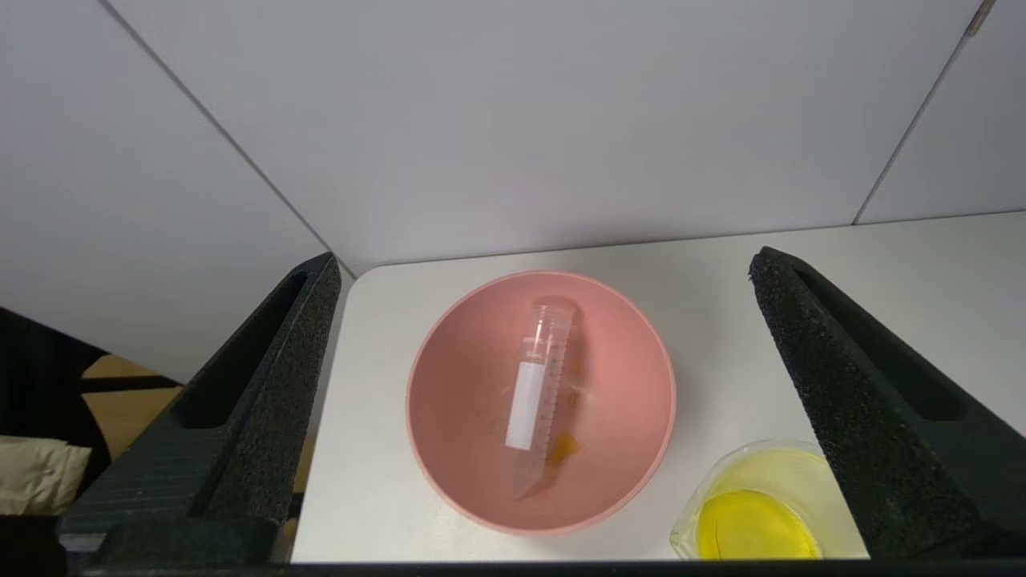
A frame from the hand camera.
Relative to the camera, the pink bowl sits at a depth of 13.4 inches.
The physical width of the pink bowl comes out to 5.8 inches.
